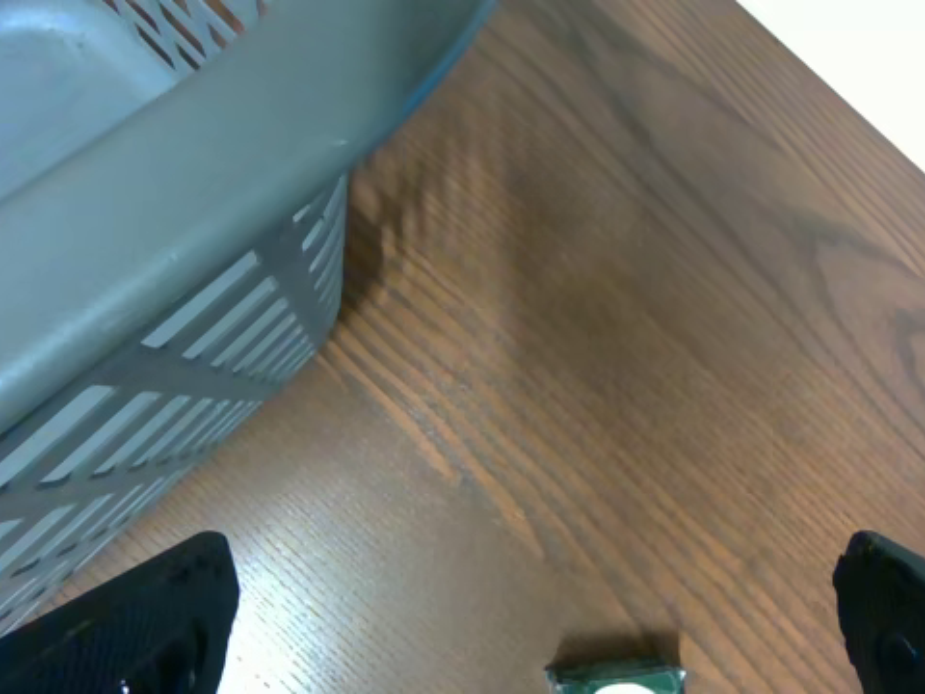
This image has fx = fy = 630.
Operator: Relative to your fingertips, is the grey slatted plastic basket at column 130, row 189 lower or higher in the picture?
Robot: Higher.
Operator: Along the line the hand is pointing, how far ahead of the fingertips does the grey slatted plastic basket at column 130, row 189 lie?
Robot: 0.011 meters.
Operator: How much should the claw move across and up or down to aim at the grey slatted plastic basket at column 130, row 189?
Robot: Left by 0.051 meters and up by 0.055 meters.
